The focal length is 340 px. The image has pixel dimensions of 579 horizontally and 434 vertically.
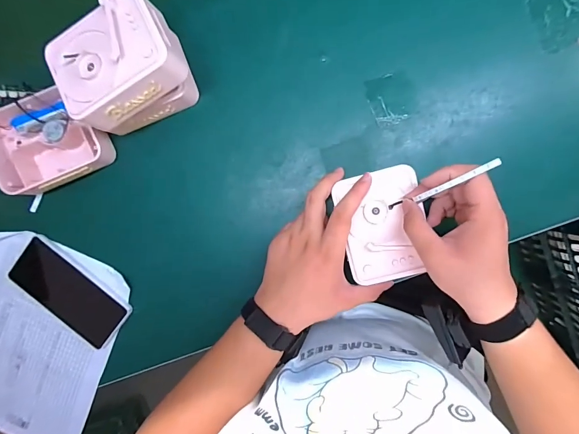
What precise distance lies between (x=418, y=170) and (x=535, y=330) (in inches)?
8.19

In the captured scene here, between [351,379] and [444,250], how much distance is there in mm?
166

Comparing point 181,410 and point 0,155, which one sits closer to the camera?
point 181,410

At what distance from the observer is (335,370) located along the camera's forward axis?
1.230 feet

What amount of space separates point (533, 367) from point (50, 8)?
0.957m

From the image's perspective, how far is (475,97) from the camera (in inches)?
15.55

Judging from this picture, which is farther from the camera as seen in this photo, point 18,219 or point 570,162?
point 18,219

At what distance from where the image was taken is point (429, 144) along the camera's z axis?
0.408 metres

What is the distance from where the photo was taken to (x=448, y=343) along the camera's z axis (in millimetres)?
358

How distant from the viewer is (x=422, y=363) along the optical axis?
367 millimetres

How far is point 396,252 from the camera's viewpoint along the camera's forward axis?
1.268ft

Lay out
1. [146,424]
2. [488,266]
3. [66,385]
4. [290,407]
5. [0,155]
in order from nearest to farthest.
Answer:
[488,266] < [290,407] < [146,424] < [0,155] < [66,385]

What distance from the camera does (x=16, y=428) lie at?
50.0cm

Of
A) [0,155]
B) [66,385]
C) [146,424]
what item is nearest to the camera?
[146,424]

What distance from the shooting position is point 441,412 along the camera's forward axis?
30.0 cm

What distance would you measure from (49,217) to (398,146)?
478mm

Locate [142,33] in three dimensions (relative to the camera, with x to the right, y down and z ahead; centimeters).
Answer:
(-14.5, -18.4, 35.0)

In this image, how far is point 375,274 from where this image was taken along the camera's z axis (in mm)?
391

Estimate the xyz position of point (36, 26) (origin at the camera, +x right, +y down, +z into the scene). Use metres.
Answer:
(-0.472, -0.358, 0.668)

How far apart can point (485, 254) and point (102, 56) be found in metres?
0.423

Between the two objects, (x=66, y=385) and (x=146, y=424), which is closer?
(x=146, y=424)

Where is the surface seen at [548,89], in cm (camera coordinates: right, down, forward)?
(31.0, -15.2, 38.9)

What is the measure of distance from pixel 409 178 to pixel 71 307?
0.469 m
